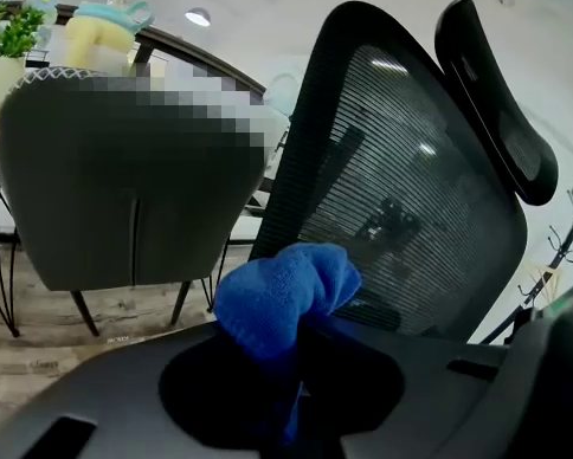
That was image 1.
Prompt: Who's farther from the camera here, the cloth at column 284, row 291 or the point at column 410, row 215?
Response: point at column 410, row 215

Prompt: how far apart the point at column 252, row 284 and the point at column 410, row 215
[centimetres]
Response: 19

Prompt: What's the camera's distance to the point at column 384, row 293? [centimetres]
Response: 21

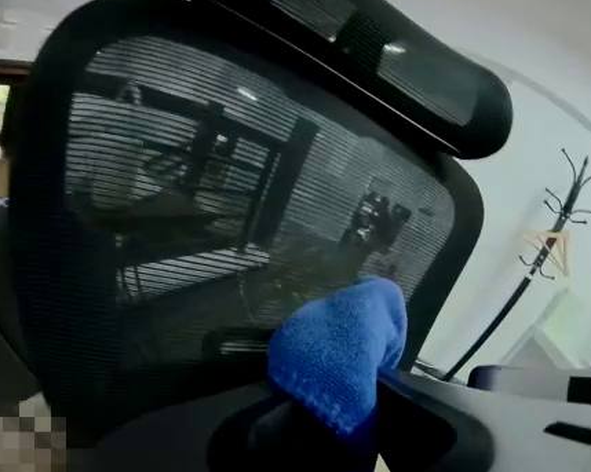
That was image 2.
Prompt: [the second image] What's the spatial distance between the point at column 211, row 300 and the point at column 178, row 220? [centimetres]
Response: 7

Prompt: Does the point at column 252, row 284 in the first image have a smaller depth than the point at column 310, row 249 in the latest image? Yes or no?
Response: yes

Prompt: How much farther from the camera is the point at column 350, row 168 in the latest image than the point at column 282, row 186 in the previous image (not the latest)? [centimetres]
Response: 5

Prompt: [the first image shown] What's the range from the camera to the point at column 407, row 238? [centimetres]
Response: 19

